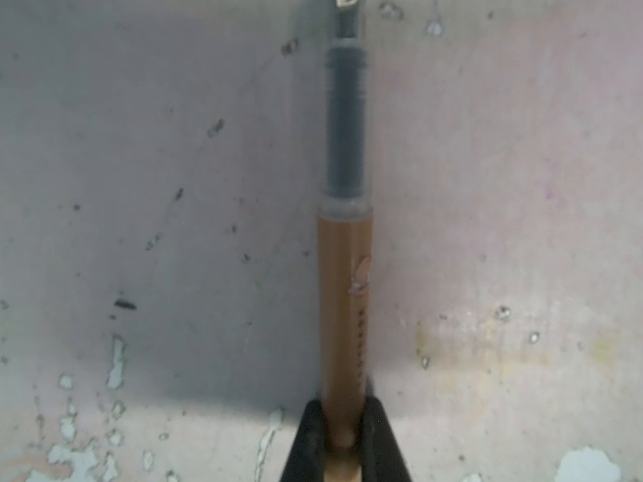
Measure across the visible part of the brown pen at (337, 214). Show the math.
Physical size: about 1.1 cm
Endpoints: (318, 214), (372, 214)
Size in pixels = 372 - 318 = 54 px
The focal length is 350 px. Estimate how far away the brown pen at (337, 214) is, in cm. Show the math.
Distance from the camera = focal length * physical size / size in pixels = 350 * 1.1 / 54 = 7.1 cm
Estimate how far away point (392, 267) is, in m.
0.082
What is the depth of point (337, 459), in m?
0.086
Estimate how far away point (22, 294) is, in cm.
8.5
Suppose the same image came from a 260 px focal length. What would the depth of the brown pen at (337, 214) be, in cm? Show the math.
Distance from the camera = focal length * physical size / size in pixels = 260 * 1.1 / 54 = 5.3 cm
